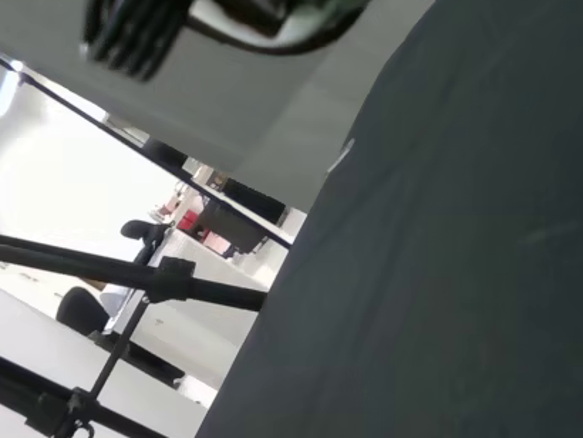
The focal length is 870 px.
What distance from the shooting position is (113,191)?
744.1 centimetres

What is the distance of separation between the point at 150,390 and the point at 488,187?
2422 mm

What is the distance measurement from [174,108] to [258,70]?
312 mm

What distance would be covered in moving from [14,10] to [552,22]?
1791mm

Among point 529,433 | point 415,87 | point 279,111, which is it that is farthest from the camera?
point 279,111

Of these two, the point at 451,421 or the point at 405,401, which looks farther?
the point at 405,401

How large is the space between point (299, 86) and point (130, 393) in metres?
1.169

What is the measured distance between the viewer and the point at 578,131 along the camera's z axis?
32.0 centimetres

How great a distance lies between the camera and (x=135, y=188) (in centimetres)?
745.2

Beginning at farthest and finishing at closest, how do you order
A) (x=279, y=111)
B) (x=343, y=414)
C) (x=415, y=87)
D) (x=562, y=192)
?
(x=279, y=111) > (x=415, y=87) > (x=343, y=414) > (x=562, y=192)

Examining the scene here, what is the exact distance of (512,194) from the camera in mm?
343

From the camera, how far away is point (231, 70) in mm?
1951

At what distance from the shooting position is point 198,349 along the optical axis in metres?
3.245

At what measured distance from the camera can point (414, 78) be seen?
2.291 ft

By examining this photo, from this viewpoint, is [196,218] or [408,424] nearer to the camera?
[408,424]

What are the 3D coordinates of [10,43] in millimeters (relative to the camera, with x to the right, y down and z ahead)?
(-665, -417, 2143)

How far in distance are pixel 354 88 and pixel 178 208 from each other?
492.5cm

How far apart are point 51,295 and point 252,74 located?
490.0cm

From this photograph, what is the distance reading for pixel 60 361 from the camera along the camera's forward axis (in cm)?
253.3

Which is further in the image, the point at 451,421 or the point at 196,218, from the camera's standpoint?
the point at 196,218

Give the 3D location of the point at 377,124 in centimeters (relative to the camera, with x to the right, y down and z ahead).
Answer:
(7.2, -8.0, 73.2)

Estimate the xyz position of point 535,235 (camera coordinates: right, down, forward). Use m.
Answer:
(0.085, 0.006, 0.299)

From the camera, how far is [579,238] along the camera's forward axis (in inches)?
10.49
